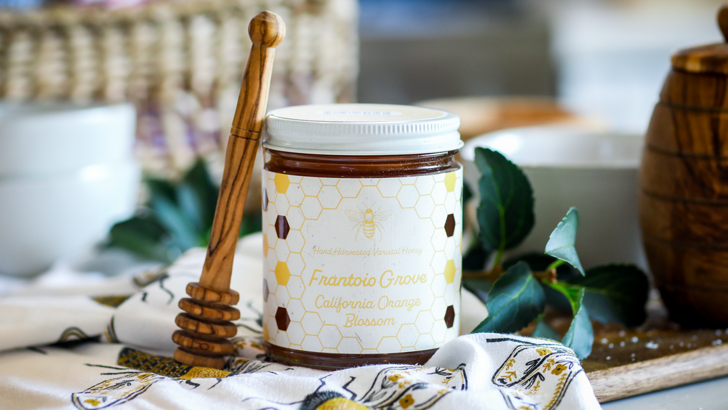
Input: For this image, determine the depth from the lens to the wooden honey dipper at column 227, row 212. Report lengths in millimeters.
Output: 402 millimeters.
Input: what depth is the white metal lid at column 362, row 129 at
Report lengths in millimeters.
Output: 378 millimeters.
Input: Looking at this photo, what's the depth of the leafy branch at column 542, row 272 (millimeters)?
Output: 465 millimeters.
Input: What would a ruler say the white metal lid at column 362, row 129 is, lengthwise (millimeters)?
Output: 74 millimeters.
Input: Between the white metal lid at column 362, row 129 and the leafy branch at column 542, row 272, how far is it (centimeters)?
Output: 13.5 centimeters.
